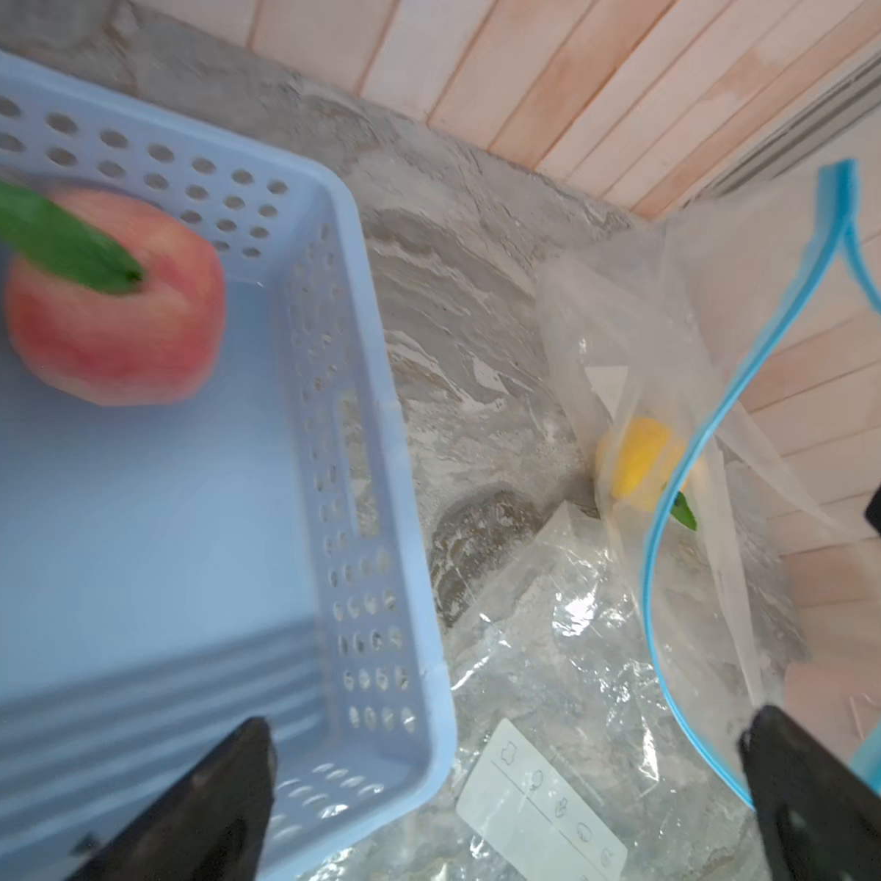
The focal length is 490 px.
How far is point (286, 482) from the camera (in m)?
0.253
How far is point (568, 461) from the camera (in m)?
0.402
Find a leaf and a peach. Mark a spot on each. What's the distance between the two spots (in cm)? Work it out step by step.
Leaf: pixel (13, 212), depth: about 15.7 cm
Peach: pixel (121, 350), depth: about 17.6 cm
Offset across the image: about 4.3 cm
Depth offset = 17.6 - 15.7 = 1.9 cm
Total distance = sqrt(offset across the image^2 + depth offset^2) = sqrt(4.3^2 + 1.9^2) = 4.7 cm
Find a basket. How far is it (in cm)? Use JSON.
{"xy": [155, 573], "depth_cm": 20.9}
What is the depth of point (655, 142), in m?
0.528
